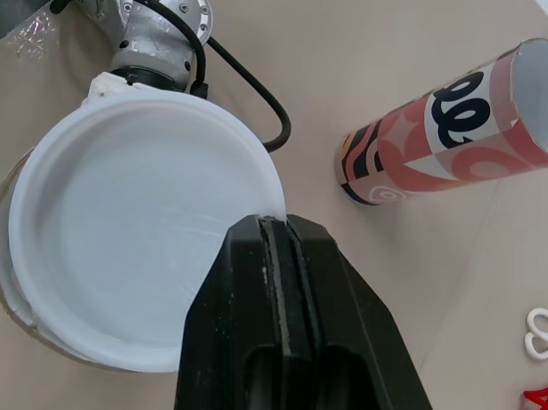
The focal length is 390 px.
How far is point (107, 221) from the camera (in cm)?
10.1
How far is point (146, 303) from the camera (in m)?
0.100
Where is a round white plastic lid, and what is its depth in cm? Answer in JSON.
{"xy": [131, 193], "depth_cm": 10.3}
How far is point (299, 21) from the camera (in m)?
0.322
